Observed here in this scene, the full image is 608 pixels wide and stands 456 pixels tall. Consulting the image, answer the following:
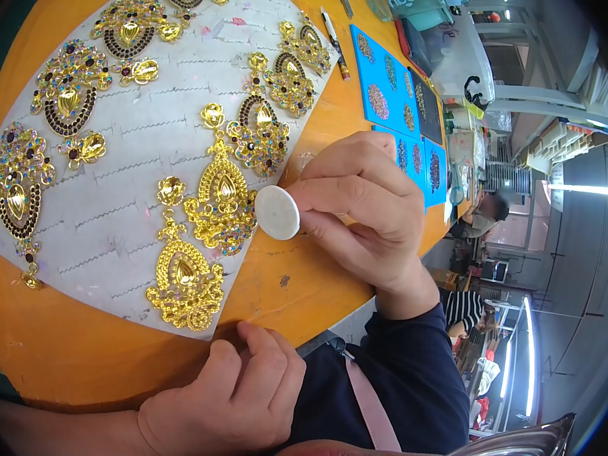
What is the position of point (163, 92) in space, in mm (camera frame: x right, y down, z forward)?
(-72, -71, 90)

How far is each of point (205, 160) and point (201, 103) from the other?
0.03m

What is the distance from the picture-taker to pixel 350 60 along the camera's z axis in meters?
0.22

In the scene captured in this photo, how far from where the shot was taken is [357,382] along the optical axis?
0.663ft

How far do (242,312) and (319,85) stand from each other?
0.19m

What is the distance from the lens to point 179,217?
0.356 ft

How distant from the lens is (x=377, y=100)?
0.811 ft

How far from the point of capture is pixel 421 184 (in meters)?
0.38

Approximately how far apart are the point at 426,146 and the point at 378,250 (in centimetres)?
36.4

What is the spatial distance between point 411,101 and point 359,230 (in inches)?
13.07

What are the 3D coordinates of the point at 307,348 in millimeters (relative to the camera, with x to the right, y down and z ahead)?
(5, 124, 219)

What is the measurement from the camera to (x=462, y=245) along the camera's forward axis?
6006mm

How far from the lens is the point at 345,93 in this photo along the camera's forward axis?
214mm

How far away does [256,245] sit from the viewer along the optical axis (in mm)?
158

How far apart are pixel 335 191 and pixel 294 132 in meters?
0.07

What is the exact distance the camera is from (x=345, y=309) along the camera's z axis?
25.1 cm

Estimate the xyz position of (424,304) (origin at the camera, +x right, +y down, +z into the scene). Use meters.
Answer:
(0.162, 0.103, 0.271)

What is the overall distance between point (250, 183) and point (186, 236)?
0.05 meters
